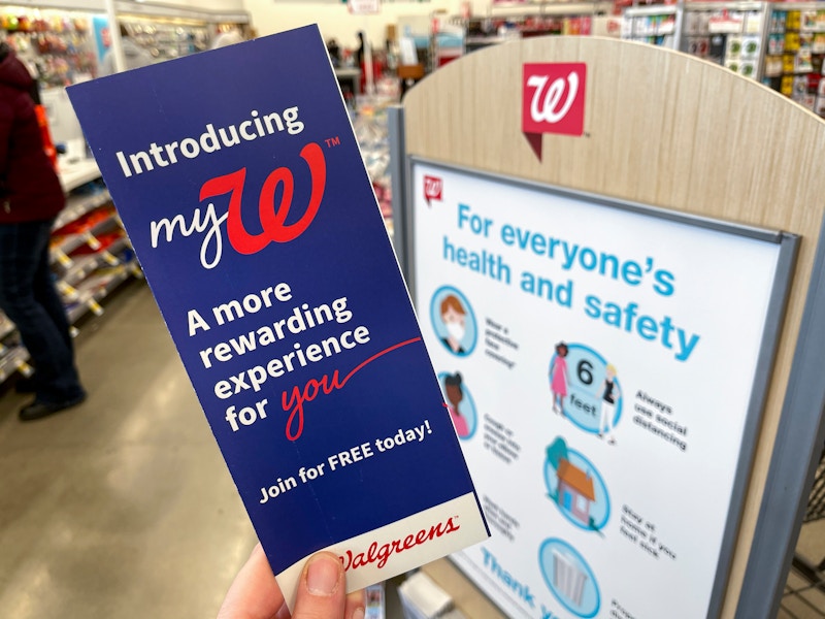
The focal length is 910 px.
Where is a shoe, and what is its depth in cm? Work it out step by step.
Pixel: (46, 409)
Edges: (19, 415), (85, 398)
Apparent size = √((85 − 19)² + (415 − 398)²) = 68 px
True size ≈ 28.0 cm
Depth = focal length × true size ÷ apparent size = 910 × 28.0 ÷ 68 = 374.7 cm
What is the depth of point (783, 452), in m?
1.242
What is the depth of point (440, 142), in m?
1.727
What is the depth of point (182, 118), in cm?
99.9
